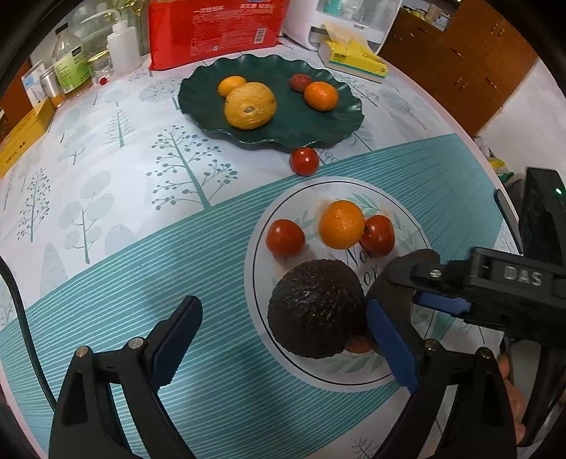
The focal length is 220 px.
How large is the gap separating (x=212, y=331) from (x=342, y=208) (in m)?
0.132

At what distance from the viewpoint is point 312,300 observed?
10.7 centimetres

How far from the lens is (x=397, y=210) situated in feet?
0.707

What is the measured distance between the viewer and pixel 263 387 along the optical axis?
0.133m

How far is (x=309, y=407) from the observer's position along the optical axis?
0.131 meters

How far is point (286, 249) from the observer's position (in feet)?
0.517

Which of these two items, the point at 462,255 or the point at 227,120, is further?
the point at 462,255

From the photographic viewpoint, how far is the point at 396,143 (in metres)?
0.266

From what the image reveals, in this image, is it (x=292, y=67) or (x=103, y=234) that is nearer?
(x=103, y=234)

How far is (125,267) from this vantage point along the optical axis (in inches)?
5.71

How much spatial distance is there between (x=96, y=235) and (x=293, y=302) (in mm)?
185

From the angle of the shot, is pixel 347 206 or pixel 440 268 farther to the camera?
pixel 347 206

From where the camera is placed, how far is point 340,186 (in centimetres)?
21.1

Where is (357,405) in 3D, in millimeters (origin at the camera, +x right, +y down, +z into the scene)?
(64, 140, 135)

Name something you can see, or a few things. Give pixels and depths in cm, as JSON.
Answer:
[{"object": "avocado", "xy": [315, 311], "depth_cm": 10.5}]

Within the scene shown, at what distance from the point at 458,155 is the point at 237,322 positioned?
0.499 m

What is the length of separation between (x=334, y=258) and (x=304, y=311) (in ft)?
0.277

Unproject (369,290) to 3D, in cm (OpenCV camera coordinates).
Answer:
(6.2, 3.7, 14.3)
